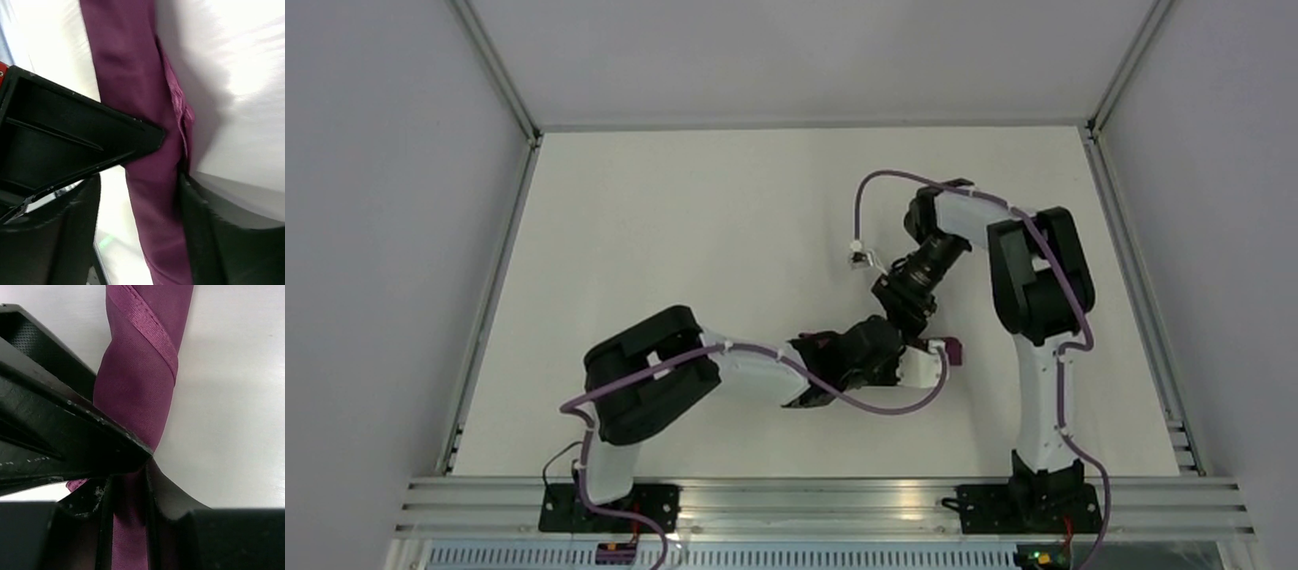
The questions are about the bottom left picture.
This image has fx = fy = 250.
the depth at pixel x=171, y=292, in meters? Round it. 0.11 metres
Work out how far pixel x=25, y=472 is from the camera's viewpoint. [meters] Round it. 0.09 metres
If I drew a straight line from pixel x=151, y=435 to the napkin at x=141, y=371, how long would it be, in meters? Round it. 0.03 metres
